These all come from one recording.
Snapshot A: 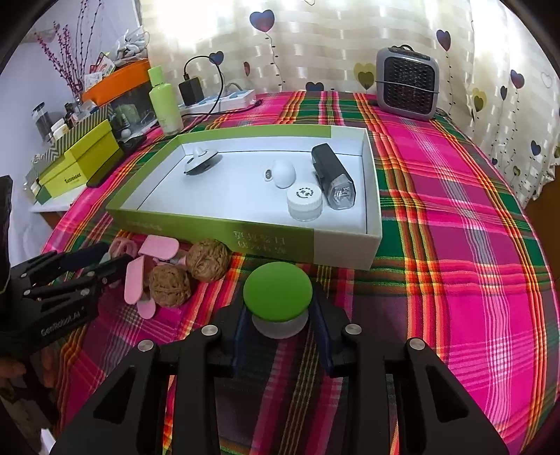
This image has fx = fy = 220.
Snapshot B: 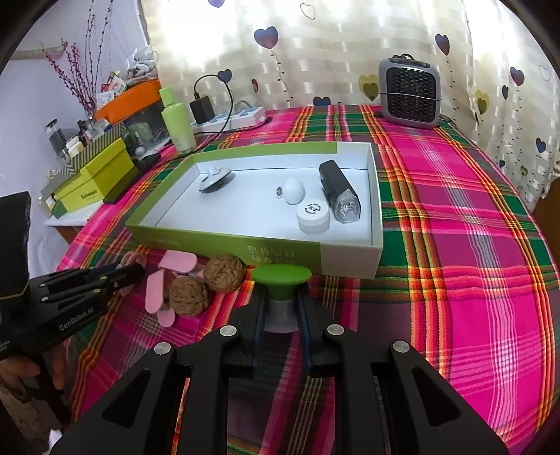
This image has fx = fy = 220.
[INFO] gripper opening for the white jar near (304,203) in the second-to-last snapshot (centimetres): 2.6
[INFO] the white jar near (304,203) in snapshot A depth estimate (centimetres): 15.0
